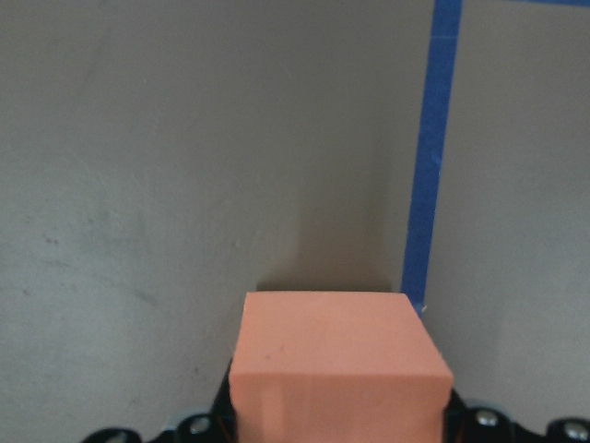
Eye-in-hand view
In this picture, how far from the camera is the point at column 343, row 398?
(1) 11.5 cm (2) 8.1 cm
(1) 11.5 cm
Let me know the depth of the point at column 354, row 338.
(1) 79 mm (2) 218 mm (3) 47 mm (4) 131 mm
(4) 131 mm
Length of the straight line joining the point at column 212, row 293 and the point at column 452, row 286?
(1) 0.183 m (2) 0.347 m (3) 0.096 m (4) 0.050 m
(3) 0.096 m
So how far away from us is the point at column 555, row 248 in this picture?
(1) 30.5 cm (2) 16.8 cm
(2) 16.8 cm
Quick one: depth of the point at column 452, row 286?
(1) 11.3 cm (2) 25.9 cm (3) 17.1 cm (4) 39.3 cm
(3) 17.1 cm
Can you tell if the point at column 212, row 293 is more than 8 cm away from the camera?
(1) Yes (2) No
(1) Yes
